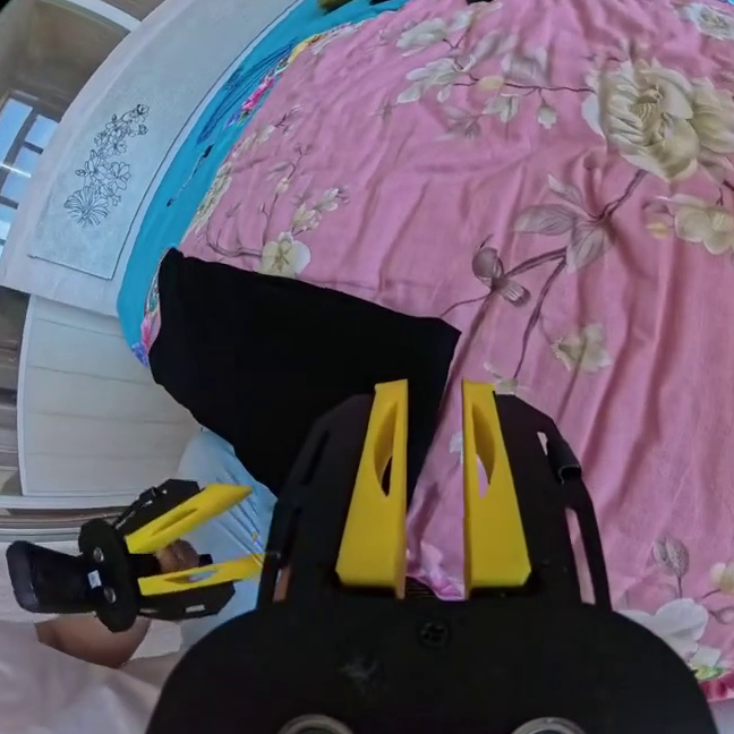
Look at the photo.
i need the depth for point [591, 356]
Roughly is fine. Estimated at 18 cm.
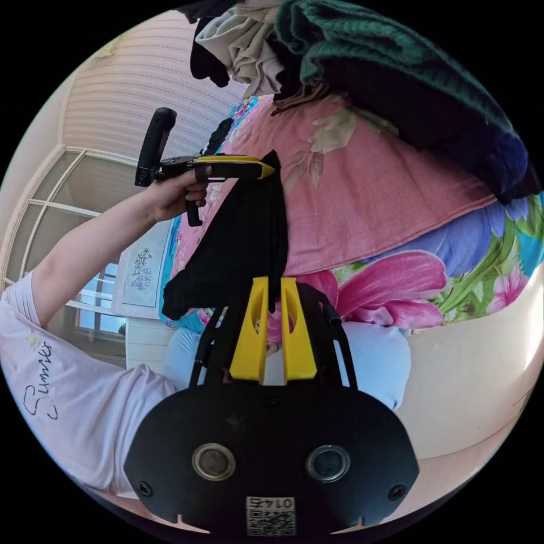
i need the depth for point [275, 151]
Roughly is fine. Estimated at 24 cm.
